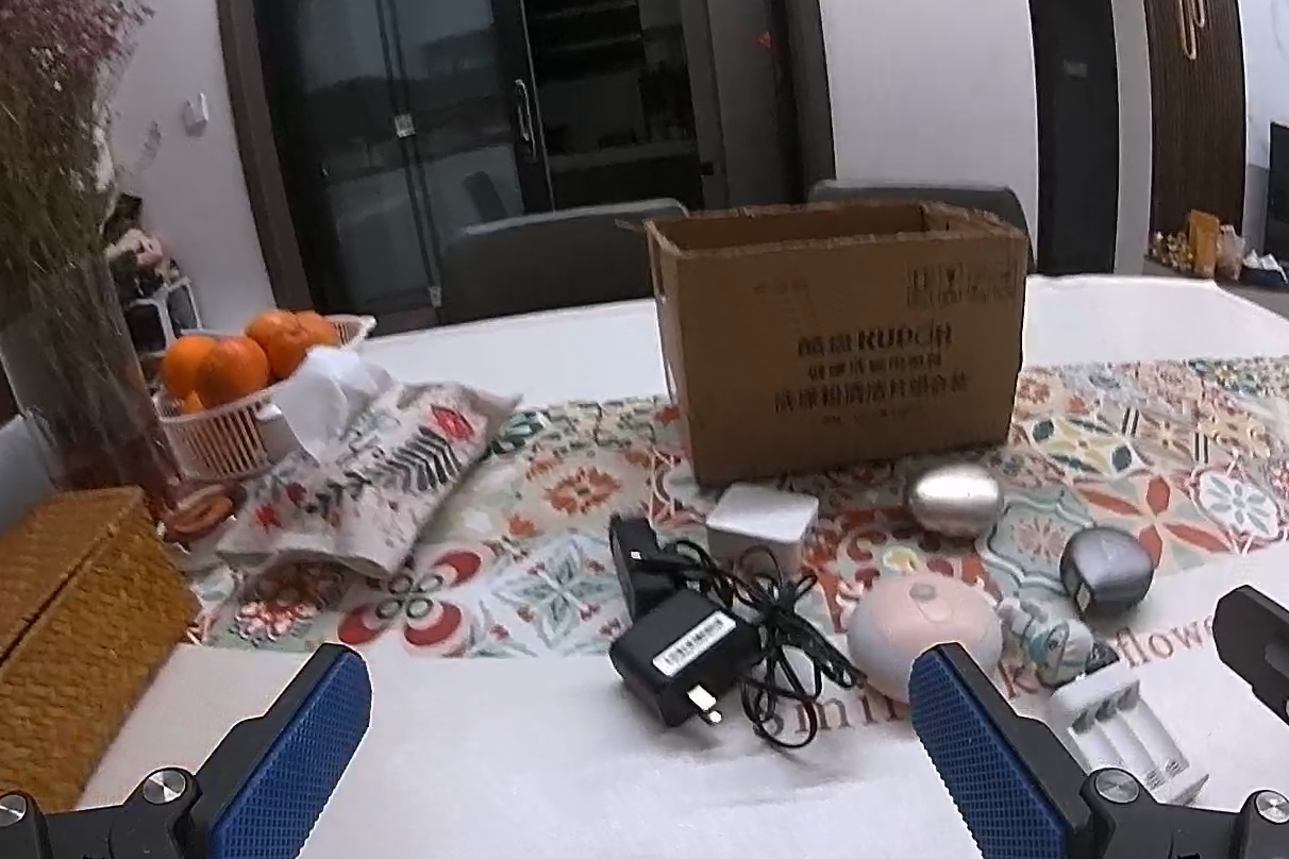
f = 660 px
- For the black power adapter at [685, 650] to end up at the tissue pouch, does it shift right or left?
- left
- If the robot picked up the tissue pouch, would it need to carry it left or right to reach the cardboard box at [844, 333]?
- right
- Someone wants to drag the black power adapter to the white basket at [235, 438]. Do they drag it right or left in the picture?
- left
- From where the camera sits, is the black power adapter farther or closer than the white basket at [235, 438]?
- closer
